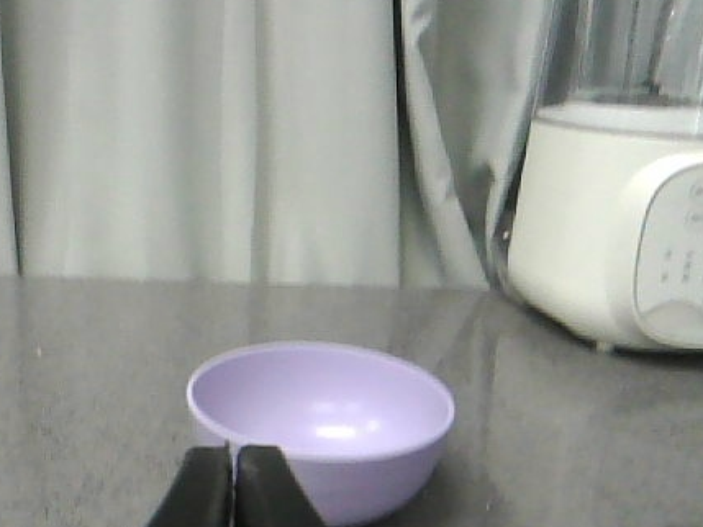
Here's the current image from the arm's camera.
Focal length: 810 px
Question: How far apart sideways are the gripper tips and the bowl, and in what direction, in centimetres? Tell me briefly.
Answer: From here, 5.4 centimetres right.

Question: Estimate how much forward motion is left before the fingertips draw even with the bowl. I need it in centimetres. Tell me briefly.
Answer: 30.6 centimetres from the fingertips.

